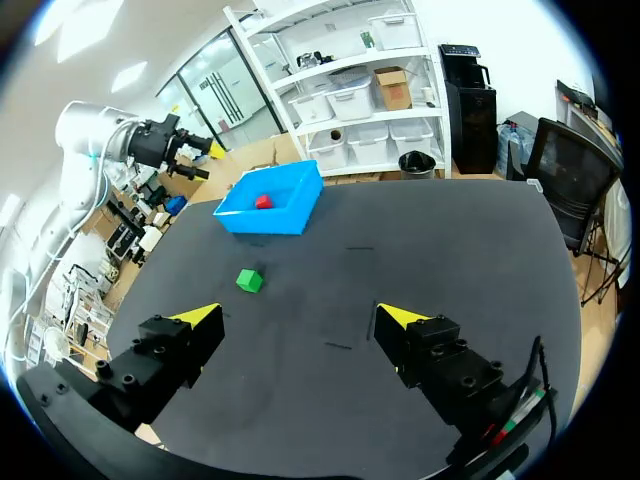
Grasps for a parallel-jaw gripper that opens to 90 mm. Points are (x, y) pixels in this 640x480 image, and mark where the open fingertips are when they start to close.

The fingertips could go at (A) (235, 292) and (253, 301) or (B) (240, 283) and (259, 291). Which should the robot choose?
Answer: B

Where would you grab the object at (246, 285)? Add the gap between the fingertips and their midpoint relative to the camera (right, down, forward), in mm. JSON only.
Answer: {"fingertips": [[245, 301], [260, 266]], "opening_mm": 75, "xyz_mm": [-99, 91, 366]}

